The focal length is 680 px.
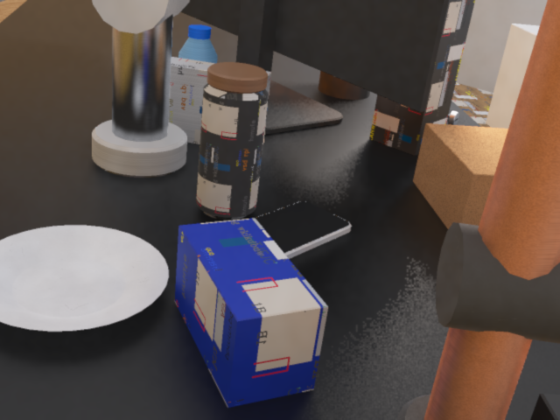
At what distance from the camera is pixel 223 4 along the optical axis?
1.04 meters

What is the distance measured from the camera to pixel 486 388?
13.93 inches

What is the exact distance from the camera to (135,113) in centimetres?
72.5

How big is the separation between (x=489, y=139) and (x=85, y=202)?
44.2 centimetres

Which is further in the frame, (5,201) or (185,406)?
(5,201)

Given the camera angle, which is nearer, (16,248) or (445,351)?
(445,351)

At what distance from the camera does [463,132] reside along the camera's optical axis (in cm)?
76.9

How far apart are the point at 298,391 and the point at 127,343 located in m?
0.13

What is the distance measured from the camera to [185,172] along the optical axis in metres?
0.77

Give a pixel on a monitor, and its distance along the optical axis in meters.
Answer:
(334, 45), 0.860 meters

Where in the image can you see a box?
[248, 311]

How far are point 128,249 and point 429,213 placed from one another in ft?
1.11

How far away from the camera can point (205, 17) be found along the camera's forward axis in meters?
1.09

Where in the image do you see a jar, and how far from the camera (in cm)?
(231, 139), 62.9 cm

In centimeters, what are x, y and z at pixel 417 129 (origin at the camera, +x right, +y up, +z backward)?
(17.9, 10.4, -88.6)

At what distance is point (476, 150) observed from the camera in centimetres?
71.8

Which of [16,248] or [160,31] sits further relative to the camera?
[160,31]

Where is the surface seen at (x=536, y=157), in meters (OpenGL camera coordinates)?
(0.111, 0.023, -0.296)

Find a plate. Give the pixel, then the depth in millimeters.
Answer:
[66,277], 541 millimeters

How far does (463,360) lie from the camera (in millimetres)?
355

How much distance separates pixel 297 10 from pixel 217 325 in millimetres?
580
